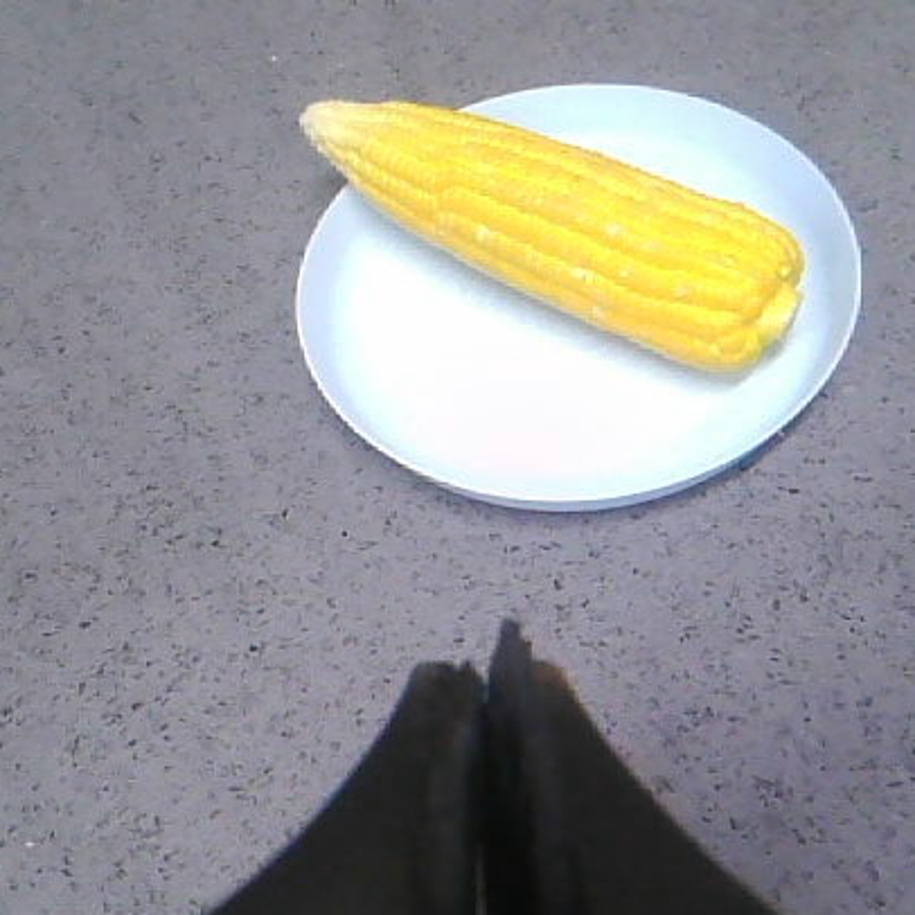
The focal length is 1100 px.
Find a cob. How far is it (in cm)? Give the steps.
Pixel: (681, 271)
Endpoints: (520, 289), (572, 147)
Span in the image = √((572 − 520)² + (289 − 147)²) = 151 px
Actual span ≈ 4.7 cm
Distance = focal length × actual span / span in the image = 1100 × 4.7 / 151 = 34.2 cm
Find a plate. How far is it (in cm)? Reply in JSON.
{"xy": [521, 406], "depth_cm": 35.4}
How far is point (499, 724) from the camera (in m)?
0.110
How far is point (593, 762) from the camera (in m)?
0.096
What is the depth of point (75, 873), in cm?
29.1
